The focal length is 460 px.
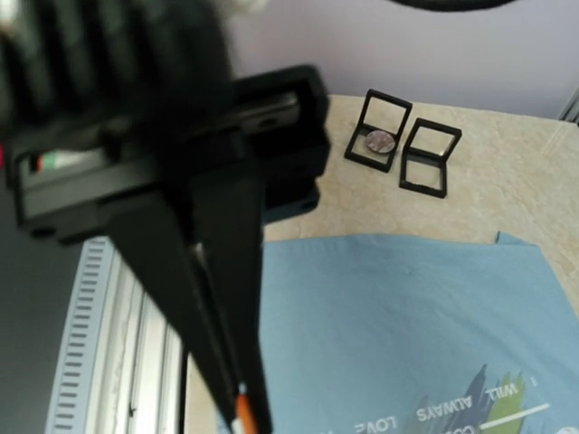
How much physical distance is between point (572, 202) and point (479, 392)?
39.1 cm

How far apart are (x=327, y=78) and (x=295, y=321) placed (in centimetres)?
46.0

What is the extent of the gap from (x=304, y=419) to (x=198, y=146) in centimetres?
38.3

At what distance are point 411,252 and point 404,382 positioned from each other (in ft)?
0.565

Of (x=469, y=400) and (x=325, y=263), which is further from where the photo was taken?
(x=325, y=263)

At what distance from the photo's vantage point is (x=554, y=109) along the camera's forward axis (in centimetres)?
85.2

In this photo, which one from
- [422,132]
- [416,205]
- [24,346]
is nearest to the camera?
[24,346]

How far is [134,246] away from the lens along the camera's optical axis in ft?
0.393

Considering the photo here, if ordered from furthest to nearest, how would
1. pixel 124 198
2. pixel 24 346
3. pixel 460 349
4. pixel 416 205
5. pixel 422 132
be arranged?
pixel 422 132 → pixel 416 205 → pixel 460 349 → pixel 24 346 → pixel 124 198

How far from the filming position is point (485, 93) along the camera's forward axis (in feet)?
2.687

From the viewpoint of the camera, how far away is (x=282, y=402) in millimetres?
444

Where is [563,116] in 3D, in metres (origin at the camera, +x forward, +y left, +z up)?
(0.864, -0.580, 0.211)

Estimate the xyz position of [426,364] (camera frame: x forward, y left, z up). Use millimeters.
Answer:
(485, -156, -163)

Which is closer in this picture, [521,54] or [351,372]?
[351,372]

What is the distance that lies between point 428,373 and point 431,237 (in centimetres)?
19.1

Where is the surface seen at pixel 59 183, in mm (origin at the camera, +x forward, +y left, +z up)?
(119, 62, 9)

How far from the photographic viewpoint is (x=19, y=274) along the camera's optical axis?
490 millimetres

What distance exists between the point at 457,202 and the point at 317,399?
1.165 feet

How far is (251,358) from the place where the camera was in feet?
0.411

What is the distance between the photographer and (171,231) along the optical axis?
0.121m

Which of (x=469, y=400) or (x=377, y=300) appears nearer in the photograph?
(x=469, y=400)

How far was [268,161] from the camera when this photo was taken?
147mm

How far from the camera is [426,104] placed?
2.556ft
